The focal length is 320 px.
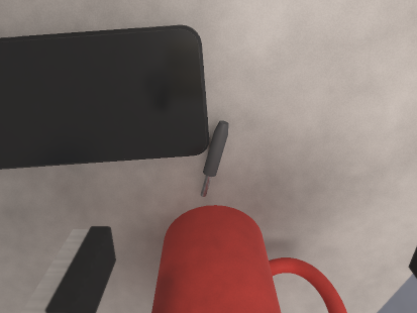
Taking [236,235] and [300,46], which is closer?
[300,46]

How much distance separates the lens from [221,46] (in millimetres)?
175

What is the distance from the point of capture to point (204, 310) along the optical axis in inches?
5.84

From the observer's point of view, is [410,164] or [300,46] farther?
[410,164]

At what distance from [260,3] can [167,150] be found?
0.097 meters

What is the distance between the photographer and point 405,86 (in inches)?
7.31

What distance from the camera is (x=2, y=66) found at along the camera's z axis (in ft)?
0.560

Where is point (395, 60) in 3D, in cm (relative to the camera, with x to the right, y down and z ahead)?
(10.7, -5.5, 17.9)

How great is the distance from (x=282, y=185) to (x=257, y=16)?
10.8cm

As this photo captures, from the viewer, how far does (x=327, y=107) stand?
191 millimetres

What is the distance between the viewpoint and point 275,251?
0.242 m

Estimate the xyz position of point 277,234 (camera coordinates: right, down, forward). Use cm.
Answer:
(5.1, 5.9, 23.5)

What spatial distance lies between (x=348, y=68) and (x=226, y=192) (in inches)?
4.25

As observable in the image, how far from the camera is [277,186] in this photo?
216 millimetres

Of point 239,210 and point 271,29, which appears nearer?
point 271,29

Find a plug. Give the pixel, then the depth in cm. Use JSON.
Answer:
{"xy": [214, 153], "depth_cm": 19.5}

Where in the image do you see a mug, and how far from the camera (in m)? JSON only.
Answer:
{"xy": [228, 288], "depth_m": 0.159}

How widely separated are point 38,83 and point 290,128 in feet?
0.485

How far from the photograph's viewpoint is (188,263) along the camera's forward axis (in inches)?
7.01

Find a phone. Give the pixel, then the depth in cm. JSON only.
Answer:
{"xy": [81, 98], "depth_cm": 17.9}
